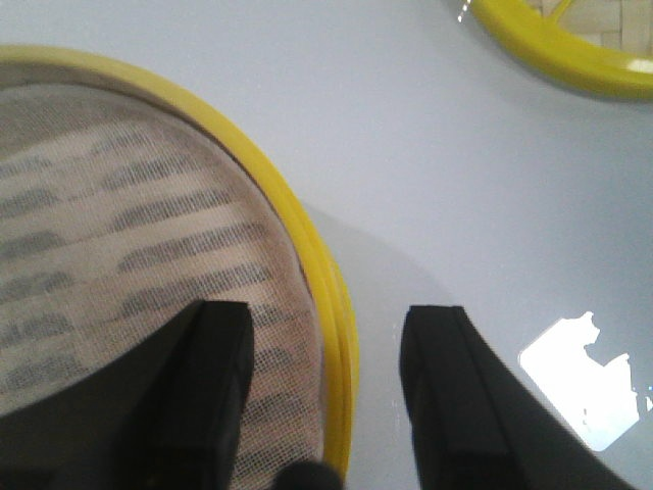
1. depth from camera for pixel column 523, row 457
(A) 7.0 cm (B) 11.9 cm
(A)
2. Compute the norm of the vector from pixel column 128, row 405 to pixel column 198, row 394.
1.3 cm
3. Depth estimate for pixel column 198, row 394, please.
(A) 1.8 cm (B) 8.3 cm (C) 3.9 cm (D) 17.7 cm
(B)
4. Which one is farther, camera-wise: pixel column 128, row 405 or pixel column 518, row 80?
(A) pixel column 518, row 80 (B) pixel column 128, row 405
(A)
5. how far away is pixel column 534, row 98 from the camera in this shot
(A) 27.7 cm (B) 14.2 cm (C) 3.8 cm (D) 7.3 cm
(A)
